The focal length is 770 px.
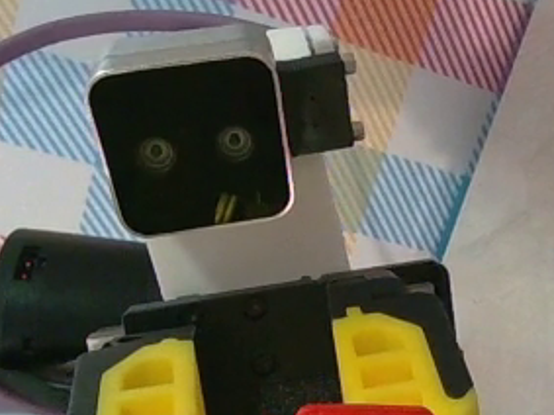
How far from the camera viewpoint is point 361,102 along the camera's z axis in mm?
744

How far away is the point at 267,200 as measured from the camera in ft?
0.636

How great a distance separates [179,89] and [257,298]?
5.3cm

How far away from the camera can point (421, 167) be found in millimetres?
766

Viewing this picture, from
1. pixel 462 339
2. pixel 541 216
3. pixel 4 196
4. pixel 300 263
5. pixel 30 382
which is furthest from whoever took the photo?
pixel 4 196

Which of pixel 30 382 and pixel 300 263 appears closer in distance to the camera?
pixel 300 263

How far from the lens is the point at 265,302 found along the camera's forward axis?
19.2 centimetres

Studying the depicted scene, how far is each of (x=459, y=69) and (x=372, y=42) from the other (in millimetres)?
89

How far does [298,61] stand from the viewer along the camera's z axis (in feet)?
0.594

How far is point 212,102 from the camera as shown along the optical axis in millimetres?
180

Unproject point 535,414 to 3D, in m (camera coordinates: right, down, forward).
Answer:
(0.178, 0.142, 0.506)

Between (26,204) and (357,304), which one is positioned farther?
(26,204)

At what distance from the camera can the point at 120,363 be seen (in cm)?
16.9

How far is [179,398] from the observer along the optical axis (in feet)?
0.506

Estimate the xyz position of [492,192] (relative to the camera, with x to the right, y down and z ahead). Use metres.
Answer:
(0.191, -0.013, 0.670)

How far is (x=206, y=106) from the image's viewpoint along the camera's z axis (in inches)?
7.12

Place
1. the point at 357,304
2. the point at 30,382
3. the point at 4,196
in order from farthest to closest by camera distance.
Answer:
the point at 4,196 → the point at 30,382 → the point at 357,304

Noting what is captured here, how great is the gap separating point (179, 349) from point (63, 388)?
0.421ft

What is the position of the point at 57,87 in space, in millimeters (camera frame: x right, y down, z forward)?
(-191, -105, 717)

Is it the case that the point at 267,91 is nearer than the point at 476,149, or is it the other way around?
the point at 267,91

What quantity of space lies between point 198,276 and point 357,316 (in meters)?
0.055

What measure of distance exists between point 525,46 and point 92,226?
1.416 feet
